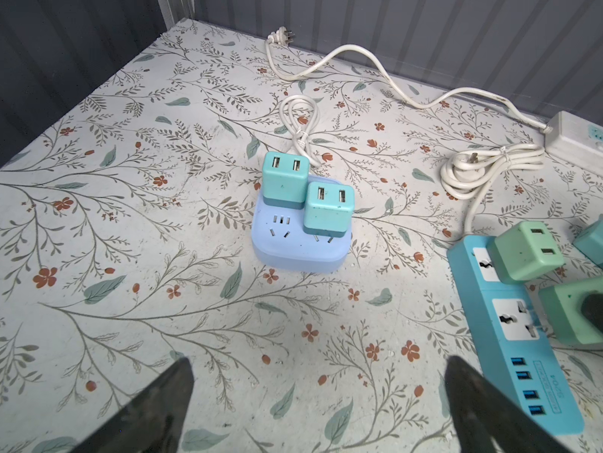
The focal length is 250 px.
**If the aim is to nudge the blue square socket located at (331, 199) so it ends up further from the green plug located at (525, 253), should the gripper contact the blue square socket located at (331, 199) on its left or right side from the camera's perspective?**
right

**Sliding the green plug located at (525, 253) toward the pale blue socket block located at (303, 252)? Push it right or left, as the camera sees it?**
left

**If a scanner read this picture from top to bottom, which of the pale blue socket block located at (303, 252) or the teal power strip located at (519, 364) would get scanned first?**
the pale blue socket block

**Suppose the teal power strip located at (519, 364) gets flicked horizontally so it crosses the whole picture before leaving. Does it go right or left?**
left

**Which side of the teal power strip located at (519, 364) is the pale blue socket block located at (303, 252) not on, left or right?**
right

